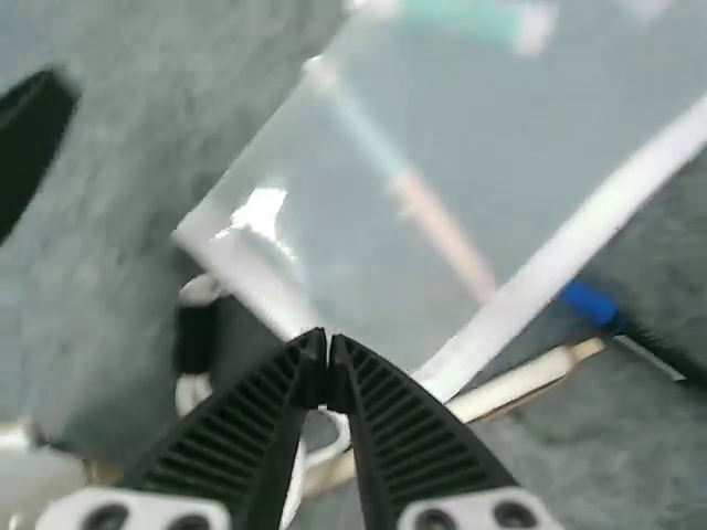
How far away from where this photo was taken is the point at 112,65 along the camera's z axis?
0.788 feet

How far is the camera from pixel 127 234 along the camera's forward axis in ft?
0.767

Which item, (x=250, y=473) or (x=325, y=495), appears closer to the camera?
(x=250, y=473)

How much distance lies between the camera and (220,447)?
0.089 m

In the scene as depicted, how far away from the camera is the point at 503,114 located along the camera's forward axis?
0.209 metres

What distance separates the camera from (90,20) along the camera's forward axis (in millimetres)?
244

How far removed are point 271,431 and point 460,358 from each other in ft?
0.418

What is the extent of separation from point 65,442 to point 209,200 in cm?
13.3

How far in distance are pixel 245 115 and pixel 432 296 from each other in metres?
0.117

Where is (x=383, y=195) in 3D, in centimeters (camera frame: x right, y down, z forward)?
(0.9, -3.0, 21.6)

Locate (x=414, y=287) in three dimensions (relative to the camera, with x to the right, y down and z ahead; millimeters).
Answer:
(22, 10, 213)

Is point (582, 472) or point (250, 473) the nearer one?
point (250, 473)

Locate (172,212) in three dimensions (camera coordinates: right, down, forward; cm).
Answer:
(-8.8, -2.4, 23.1)

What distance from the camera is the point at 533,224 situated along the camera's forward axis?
206 mm

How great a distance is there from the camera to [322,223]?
0.219m

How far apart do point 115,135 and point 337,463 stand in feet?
0.597

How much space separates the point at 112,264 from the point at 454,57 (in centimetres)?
18.1

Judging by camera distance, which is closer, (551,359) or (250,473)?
(250,473)

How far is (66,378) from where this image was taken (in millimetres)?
236

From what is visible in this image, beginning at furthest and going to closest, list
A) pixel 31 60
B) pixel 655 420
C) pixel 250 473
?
1. pixel 31 60
2. pixel 655 420
3. pixel 250 473

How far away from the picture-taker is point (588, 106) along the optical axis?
8.02 inches

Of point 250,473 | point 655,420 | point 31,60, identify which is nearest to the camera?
point 250,473

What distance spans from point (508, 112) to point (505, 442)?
0.137 metres
